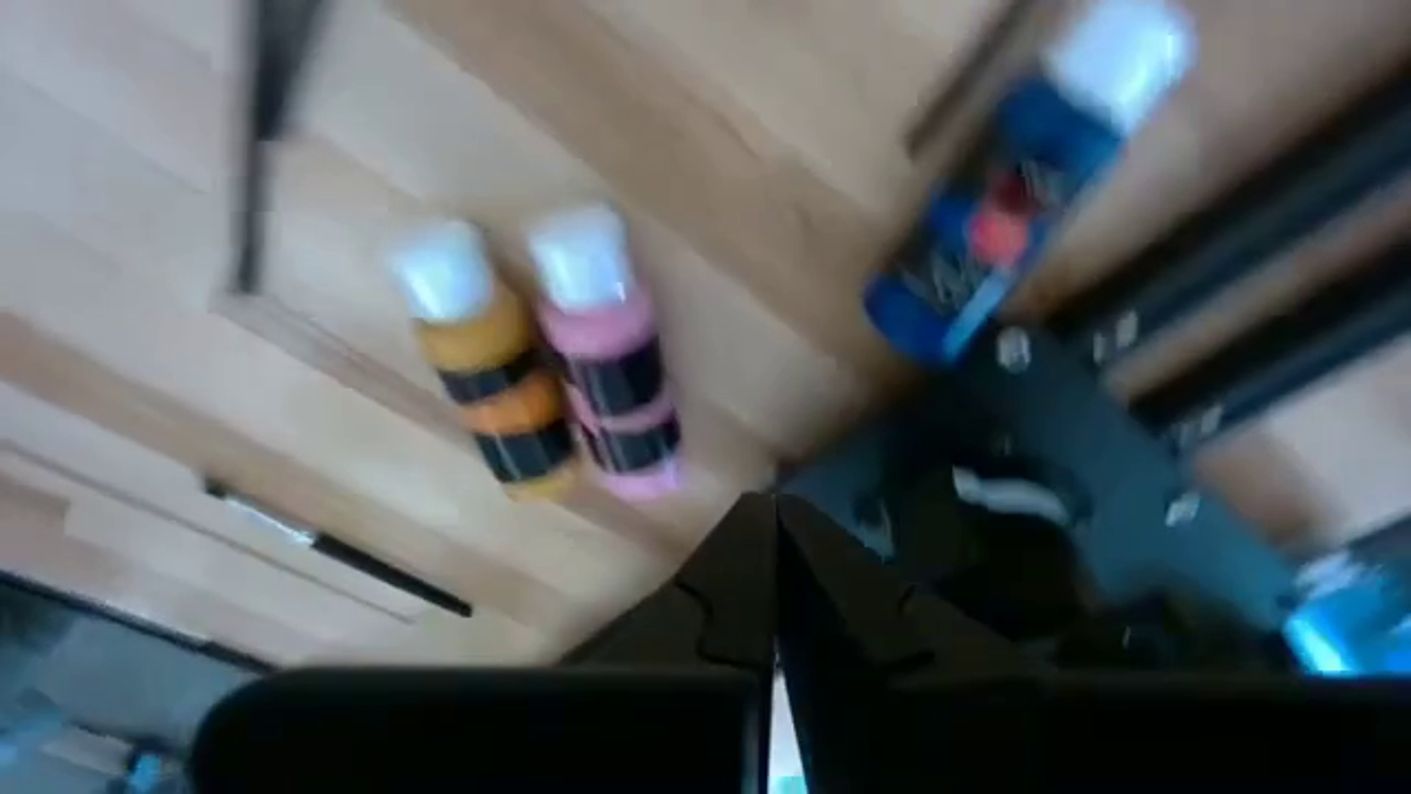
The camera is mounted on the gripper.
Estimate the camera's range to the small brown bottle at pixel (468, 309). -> Roughly 212 mm
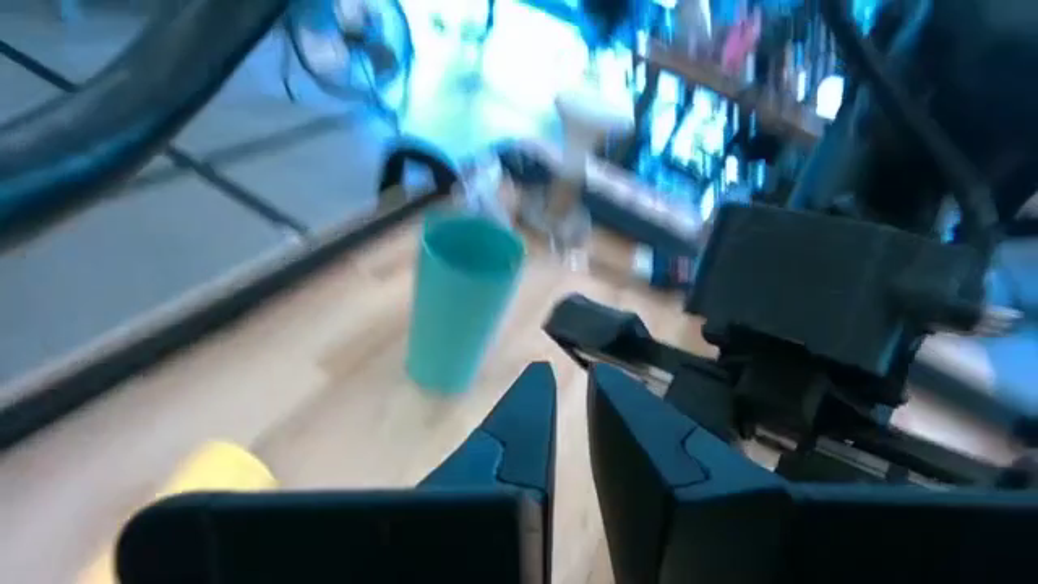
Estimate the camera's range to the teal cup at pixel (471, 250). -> Roughly 400 mm
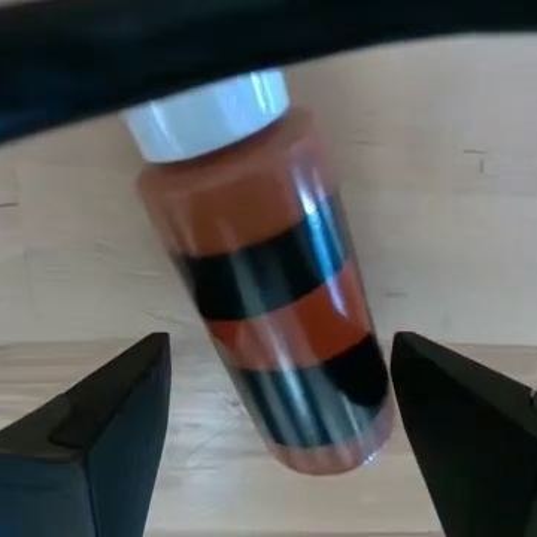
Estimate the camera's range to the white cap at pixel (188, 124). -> Roughly 79 mm
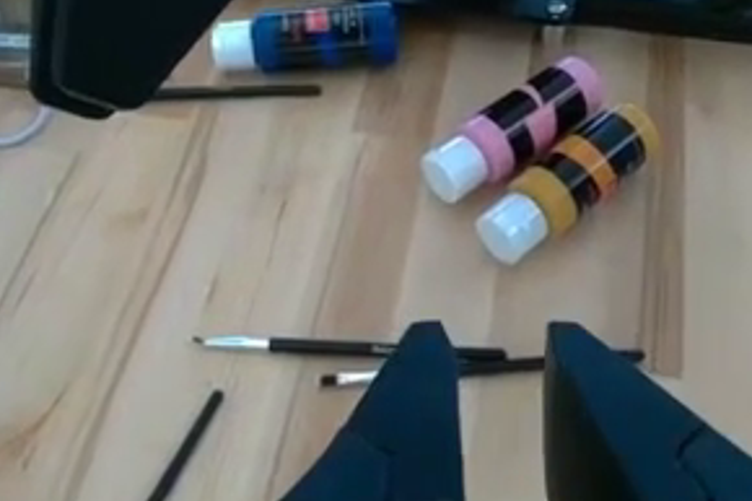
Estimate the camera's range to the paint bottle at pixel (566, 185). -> Roughly 389 mm
